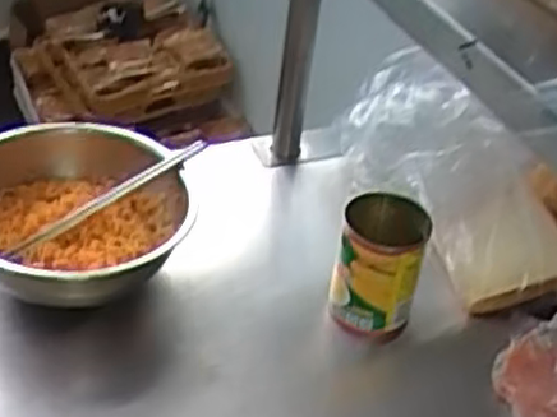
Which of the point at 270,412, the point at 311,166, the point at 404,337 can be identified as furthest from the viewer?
the point at 311,166

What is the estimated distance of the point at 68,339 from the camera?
81.7 cm

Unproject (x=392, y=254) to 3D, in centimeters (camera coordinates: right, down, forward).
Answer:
(9.4, 3.8, 74.8)

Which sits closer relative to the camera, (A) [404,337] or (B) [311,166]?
(A) [404,337]

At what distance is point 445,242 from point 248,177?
26.5cm

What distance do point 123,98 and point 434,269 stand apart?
1211 millimetres

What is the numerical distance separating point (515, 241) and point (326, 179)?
23.2cm

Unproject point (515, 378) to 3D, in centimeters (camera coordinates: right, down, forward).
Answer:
(20.0, 14.3, 76.9)

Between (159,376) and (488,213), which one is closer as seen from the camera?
(159,376)

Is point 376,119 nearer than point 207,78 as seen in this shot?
Yes

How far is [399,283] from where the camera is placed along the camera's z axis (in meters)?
0.767

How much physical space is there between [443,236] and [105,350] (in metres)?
0.333

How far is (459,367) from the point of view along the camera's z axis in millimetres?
877

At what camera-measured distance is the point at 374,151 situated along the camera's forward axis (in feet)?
3.149

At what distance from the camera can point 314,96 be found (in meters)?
1.010

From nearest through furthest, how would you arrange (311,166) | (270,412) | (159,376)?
(270,412)
(159,376)
(311,166)

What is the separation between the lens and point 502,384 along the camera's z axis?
76.8 centimetres

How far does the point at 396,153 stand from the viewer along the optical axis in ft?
3.055

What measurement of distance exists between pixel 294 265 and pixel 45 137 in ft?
0.886

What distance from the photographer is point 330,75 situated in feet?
3.290

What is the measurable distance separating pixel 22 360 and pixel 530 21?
0.495m

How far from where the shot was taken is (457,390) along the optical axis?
851 mm

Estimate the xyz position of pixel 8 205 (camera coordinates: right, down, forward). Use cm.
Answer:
(-25.8, -0.2, 85.6)
